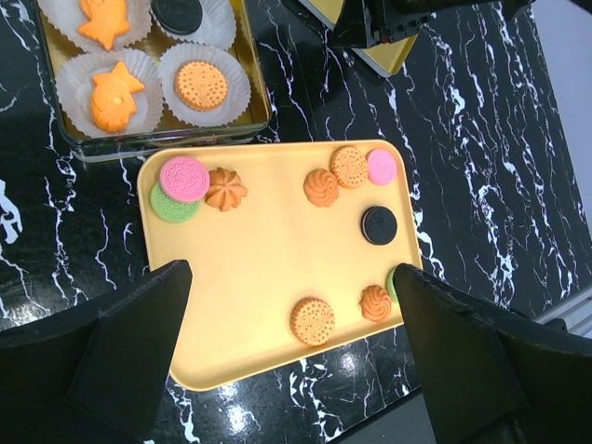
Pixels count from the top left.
So how far is point (333, 39) from the gold tin located at (166, 143)? Roughly is fine. -> About 24 cm apart.
What's the spatial distance between point (246, 195) and point (298, 295)? Roughly is fine. -> Straight line: 12 cm.
